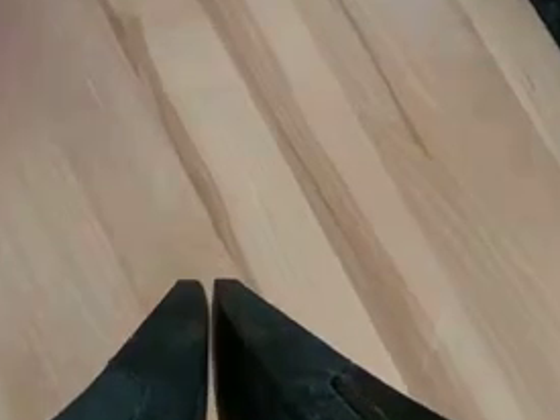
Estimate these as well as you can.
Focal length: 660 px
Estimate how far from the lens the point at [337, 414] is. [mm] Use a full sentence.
The estimated depth of the point at [337, 414] from the camera is 65 mm.
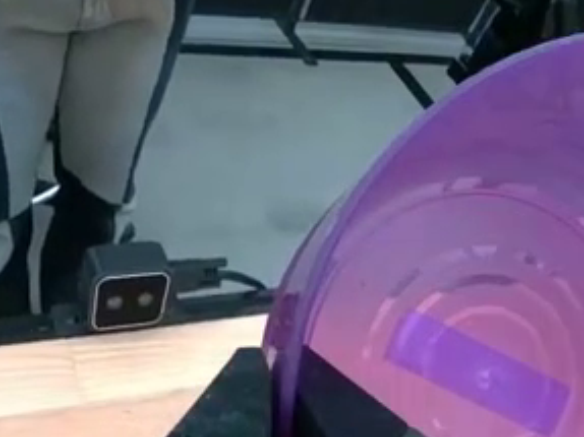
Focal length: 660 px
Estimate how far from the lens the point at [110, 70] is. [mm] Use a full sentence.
The estimated depth of the point at [110, 70] from the camera is 772 mm.
